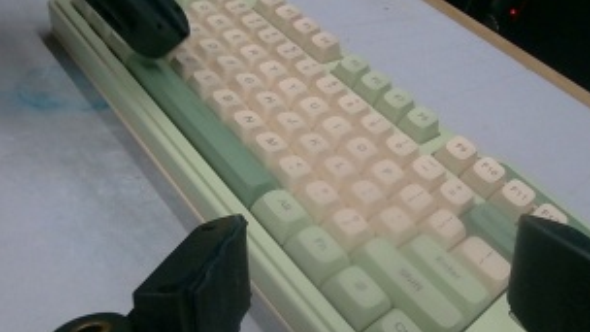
Looking at the green space bar, how wide is it? A rough figure will do. Don't use digits. Seventeen millimetres
how far apart the green space bar seen at (239, 169) and the keyboard seen at (292, 140)
A rough figure will do. Don't use digits. Thirty-seven millimetres
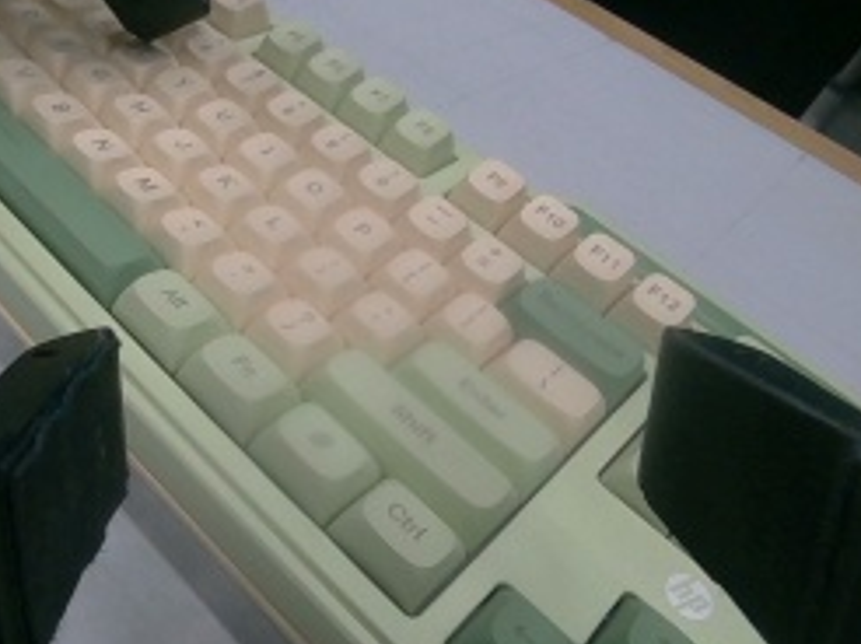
Looking at the Ctrl key seen at (390, 533), how wide is it? A rough figure will do. Don't use digits. Twenty-one millimetres
how far apart the Ctrl key seen at (390, 533) and the keyboard seen at (390, 323)
A rough figure will do. Don't use digits. Fifty-four millimetres
